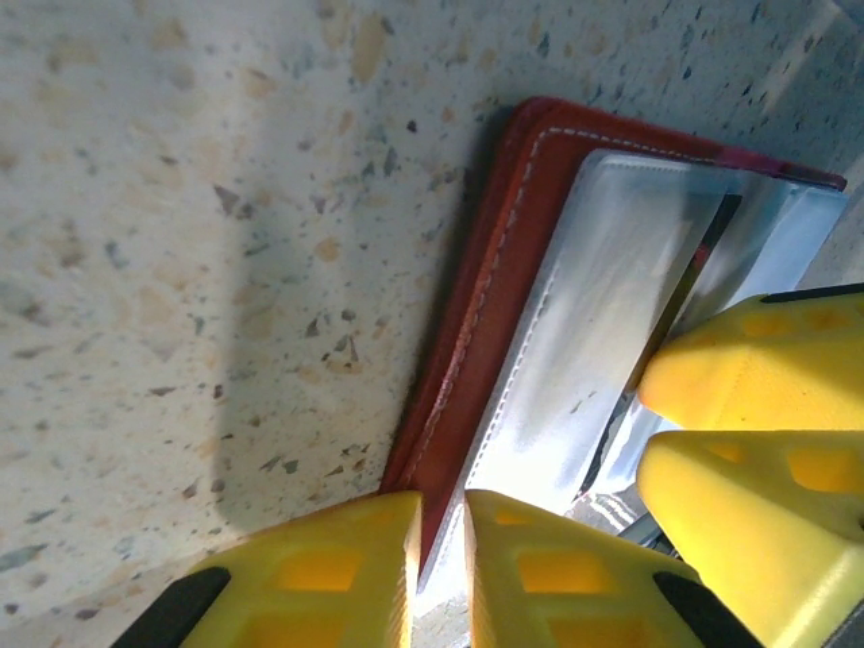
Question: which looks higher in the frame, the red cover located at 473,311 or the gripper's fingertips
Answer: In the frame, the red cover located at 473,311 appears higher than the gripper's fingertips.

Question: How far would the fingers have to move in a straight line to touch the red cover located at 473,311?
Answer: Something like 41 mm.

